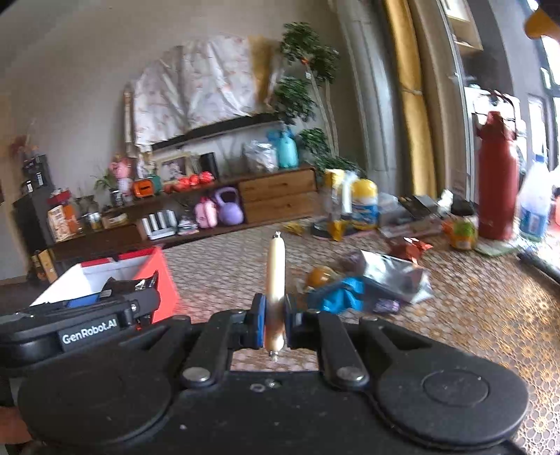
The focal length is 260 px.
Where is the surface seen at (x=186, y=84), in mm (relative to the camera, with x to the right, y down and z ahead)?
(-625, -1078, 1528)

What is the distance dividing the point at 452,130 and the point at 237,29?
1.59 meters

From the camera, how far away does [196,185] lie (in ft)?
5.71

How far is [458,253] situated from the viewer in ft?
1.29

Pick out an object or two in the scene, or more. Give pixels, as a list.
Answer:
- pale sausage stick (275,280)

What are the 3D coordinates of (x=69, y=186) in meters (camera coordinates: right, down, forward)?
(-1.973, -0.494, 1.889)

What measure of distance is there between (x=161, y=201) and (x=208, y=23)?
1.43 metres

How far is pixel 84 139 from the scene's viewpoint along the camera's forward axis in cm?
173.2

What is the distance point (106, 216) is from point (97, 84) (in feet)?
3.87

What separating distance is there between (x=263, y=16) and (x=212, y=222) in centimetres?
157.4

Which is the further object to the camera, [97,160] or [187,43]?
[97,160]

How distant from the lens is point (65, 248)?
5.801ft

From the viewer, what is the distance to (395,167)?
149.6cm

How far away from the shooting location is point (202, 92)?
1548mm

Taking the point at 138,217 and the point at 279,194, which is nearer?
the point at 279,194

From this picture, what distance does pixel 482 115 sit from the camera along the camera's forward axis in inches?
44.05

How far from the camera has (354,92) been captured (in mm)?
1516

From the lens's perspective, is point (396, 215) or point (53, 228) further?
point (53, 228)
